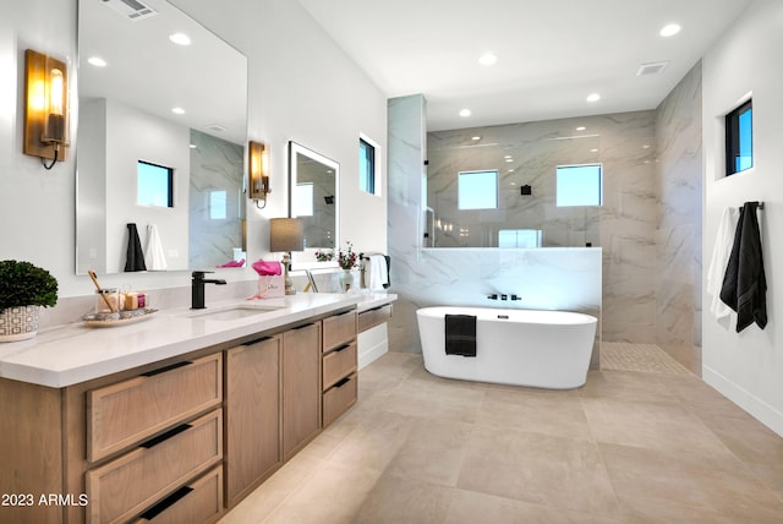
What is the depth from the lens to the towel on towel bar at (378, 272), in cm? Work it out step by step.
Opposite edges: (377, 254), (377, 291)
True size across the view ≈ 37.9 cm
Size in pixels = 291 - 254 = 37 px
Focal length ≈ 410 px
Depth = focal length * true size / size in pixels = 410 * 37.9 / 37 = 420.0 cm
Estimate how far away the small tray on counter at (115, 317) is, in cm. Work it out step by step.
Opposite edges: (81, 322), (153, 315)
True size across the view ≈ 28.3 cm
Size in pixels = sqrt((153 - 81)^2 + (322 - 315)^2) = 72 px
Depth = focal length * true size / size in pixels = 410 * 28.3 / 72 = 161.2 cm
